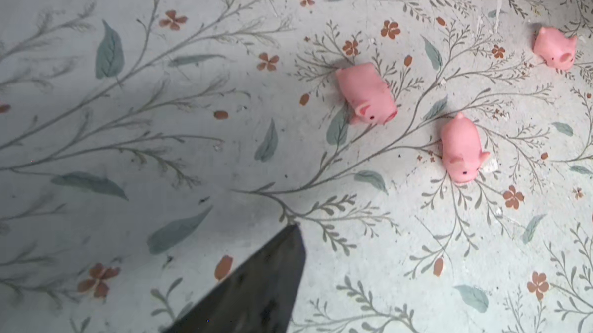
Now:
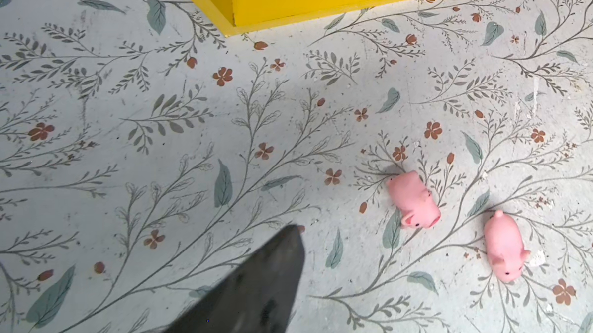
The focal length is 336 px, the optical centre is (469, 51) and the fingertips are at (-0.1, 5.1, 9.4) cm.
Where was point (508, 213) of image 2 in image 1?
[467, 118]
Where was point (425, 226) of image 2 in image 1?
[379, 121]
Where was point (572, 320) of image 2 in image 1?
[519, 222]
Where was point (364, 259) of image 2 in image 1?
[303, 154]
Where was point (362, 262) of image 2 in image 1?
[301, 157]
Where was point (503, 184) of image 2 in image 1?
[462, 92]
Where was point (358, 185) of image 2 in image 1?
[299, 75]
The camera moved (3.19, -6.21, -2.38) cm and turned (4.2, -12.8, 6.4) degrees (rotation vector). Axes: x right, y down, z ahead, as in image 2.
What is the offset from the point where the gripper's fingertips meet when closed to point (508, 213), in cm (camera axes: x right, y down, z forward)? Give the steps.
Same point in image 1: (467, 118)
Lens distortion: small, but non-square pixels can throw off triangulation
Depth by eye ≈ 30.0 cm
Right of the camera ≈ 3.5 cm
Down from the camera ≈ 13.5 cm
Offset = (right, down, depth) − fingertips = (3.5, 13.5, 30.0) − (-0.1, 5.1, 9.4) = (3.6, 8.4, 20.6) cm
If I closed now, would that point be between the fingertips? no
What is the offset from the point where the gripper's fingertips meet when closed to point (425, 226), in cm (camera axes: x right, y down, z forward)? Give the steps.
Same point in image 1: (379, 121)
Lens distortion: small, but non-square pixels can throw off triangulation
Depth by eye ≈ 26.7 cm
Right of the camera ≈ -3.5 cm
Down from the camera ≈ 13.0 cm
Offset = (right, down, depth) − fingertips = (-3.5, 13.0, 26.7) − (-0.1, 5.1, 9.4) = (-3.4, 7.9, 17.3) cm
If I closed now, would that point be between the fingertips? no
